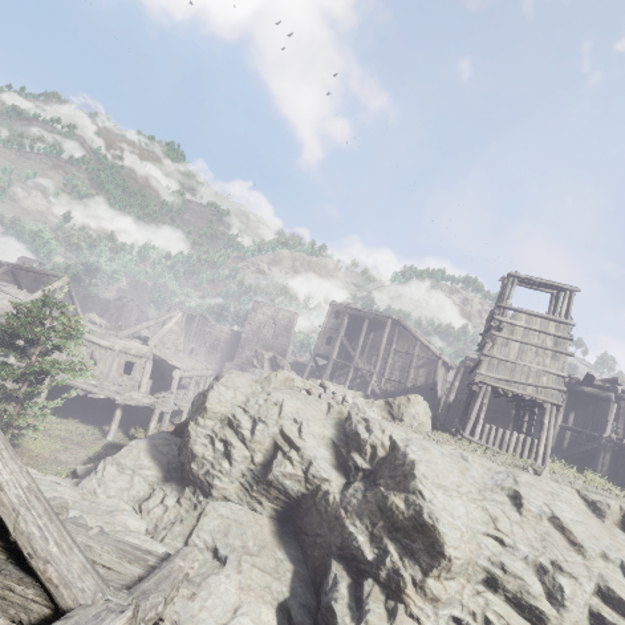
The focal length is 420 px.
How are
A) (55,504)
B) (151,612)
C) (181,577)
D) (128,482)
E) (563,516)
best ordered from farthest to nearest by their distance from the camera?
(128,482)
(563,516)
(55,504)
(181,577)
(151,612)

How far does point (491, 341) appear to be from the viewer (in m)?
20.0

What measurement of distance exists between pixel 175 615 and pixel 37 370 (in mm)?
14675

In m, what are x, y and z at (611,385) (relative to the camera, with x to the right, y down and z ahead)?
(17.04, 4.27, 23.94)

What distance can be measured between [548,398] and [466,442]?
468 cm

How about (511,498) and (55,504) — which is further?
(511,498)

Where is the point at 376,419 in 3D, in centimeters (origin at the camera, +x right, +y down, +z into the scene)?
(214, 366, 1412)

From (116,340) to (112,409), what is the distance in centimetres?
451

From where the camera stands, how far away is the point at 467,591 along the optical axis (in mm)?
9895

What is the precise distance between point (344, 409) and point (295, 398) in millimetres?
1803

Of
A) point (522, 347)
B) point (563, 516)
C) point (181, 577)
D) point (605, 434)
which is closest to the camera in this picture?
point (181, 577)

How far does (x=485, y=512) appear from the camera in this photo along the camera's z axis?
11.2m

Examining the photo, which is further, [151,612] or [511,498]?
[511,498]

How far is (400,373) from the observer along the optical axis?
40.3m

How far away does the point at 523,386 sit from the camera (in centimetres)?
1898

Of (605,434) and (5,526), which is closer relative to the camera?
(5,526)

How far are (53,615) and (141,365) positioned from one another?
25882mm

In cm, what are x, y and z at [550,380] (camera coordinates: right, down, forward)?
(1064, 311, 1881)

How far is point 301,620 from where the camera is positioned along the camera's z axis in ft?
35.0

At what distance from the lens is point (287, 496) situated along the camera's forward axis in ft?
43.0

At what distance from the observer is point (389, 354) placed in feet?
135

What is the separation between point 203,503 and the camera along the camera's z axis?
44.2ft

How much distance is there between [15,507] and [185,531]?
9741 mm
